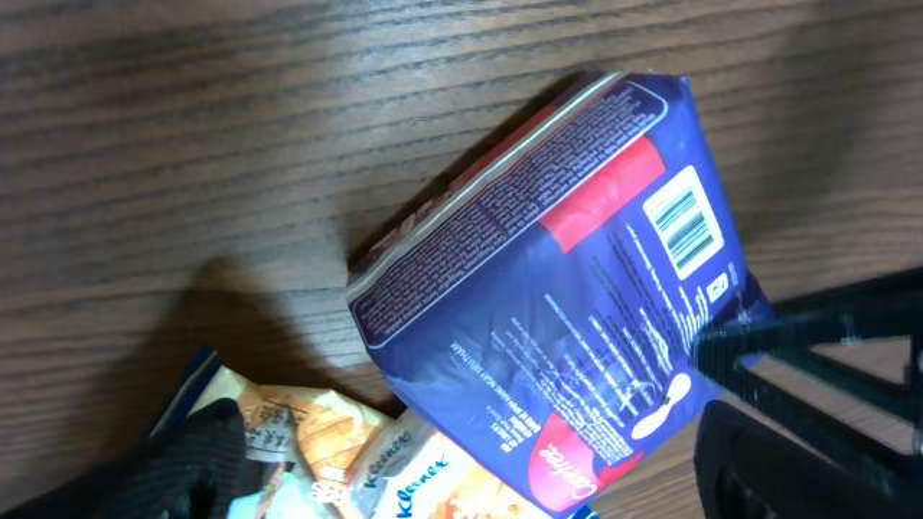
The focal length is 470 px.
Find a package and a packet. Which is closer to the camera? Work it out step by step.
Package: pixel (540, 290), depth ≈ 13.6 cm
Packet: pixel (418, 476), depth ≈ 17.8 cm
Depths: 13.6 < 17.8
Closer to the camera: package
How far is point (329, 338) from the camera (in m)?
0.182
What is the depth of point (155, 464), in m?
0.071
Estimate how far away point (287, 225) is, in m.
0.160
